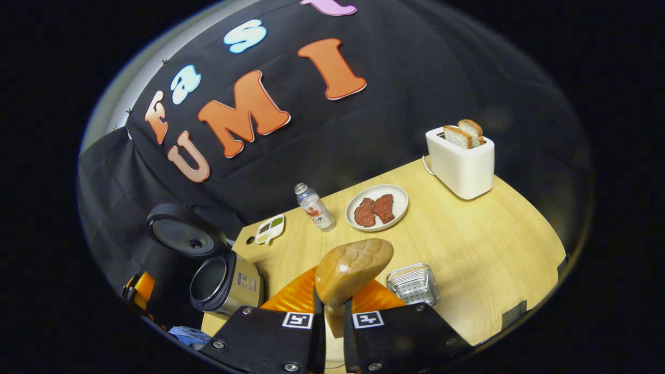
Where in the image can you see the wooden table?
[487, 250]

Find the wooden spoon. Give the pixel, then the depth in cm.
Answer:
[353, 269], 7.6 cm

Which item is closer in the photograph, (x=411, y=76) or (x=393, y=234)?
(x=393, y=234)

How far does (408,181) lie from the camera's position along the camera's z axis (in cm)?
59.4

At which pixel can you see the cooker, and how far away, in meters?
[223, 282], 0.311 meters

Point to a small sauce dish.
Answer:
(269, 229)

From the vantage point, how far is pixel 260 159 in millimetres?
704

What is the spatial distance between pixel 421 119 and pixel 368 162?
31.5cm

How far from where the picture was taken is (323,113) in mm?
608

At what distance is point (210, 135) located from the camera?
24.41 inches

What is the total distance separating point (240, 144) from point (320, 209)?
47.4cm

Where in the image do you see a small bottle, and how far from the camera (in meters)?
[315,208], 0.511 meters

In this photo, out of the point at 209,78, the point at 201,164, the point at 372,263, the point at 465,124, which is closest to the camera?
the point at 372,263

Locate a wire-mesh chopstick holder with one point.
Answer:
[413, 282]

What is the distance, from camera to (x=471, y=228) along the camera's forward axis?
30.9 centimetres

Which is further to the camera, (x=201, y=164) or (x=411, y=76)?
(x=201, y=164)

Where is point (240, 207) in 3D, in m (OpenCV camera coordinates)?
(-0.514, 0.126, 0.871)

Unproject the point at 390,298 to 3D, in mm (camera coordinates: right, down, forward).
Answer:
(36, 78, 82)

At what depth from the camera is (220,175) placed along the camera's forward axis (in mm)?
744

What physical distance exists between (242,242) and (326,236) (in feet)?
1.666

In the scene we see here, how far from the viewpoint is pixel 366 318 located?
0.061 metres

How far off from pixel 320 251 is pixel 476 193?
0.496 meters

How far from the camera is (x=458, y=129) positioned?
0.344 m
